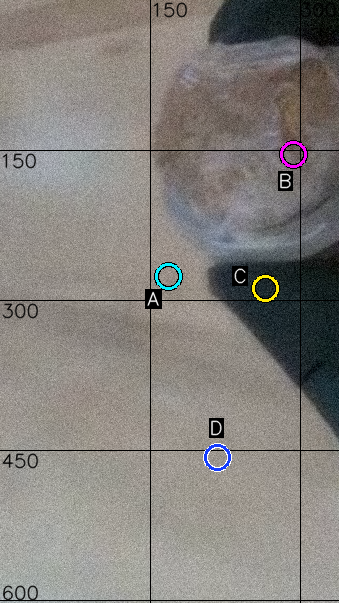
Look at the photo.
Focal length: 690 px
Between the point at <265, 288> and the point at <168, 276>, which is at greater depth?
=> The point at <168, 276>.
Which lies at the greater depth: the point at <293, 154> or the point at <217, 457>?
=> The point at <217, 457>.
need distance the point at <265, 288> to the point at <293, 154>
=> 2.0 cm.
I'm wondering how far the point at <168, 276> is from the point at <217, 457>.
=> 5.5 cm.
